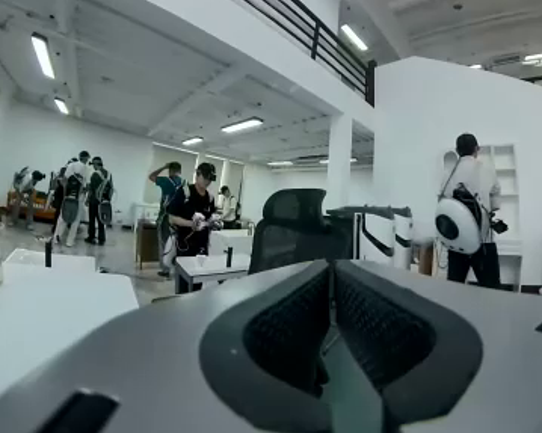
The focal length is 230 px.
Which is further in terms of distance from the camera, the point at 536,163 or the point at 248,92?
the point at 248,92

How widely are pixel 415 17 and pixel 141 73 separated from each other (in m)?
6.608

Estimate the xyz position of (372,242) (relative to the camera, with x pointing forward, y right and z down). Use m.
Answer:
(2.142, 0.974, 0.289)

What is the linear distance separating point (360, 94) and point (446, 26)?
429.1 cm

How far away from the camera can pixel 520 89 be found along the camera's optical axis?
153.7 cm

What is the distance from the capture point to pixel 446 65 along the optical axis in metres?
2.297

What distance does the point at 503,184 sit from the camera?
186.7 centimetres

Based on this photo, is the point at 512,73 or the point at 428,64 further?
the point at 512,73

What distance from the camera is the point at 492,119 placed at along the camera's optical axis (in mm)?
1899

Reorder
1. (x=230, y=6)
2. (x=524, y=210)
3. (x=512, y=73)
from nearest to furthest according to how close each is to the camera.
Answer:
(x=230, y=6), (x=524, y=210), (x=512, y=73)

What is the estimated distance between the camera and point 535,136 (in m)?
1.509

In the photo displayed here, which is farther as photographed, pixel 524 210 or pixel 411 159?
pixel 411 159

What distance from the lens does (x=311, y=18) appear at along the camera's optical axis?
7.611 feet

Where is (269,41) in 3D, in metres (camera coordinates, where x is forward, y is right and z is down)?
(1.828, -0.097, -1.692)

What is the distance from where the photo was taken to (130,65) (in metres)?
2.562

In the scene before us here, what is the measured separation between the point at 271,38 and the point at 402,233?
266.7 cm

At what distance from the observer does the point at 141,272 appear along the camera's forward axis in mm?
3595

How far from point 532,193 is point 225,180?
599.7cm

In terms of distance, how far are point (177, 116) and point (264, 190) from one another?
2.908 meters

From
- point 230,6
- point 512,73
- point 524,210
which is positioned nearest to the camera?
point 230,6

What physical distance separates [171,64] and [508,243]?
15.462ft

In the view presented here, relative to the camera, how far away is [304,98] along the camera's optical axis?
250.0cm

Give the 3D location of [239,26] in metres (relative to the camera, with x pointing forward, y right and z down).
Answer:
(1.606, -0.379, -1.649)
